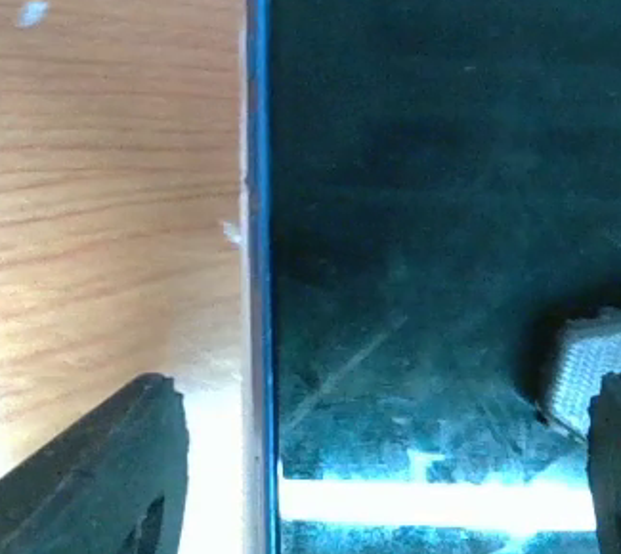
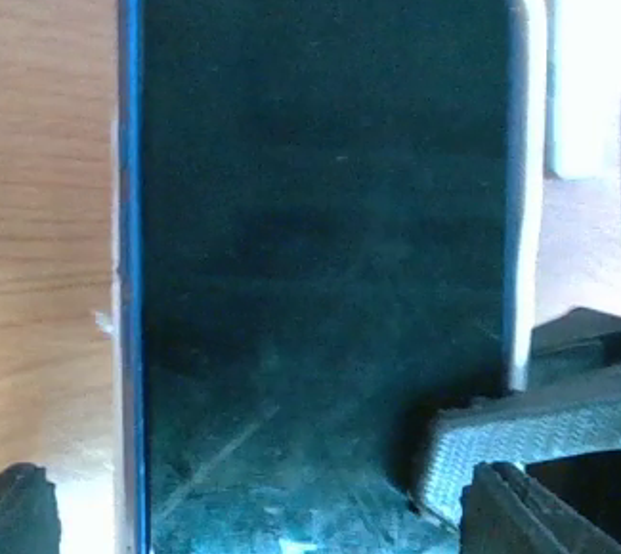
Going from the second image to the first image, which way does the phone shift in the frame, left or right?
Right
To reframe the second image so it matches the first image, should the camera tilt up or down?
Down
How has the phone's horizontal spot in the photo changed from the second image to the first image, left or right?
Right
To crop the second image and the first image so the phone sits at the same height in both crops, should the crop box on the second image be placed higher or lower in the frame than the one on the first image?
Lower
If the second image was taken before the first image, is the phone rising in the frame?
Yes
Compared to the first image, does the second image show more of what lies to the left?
No
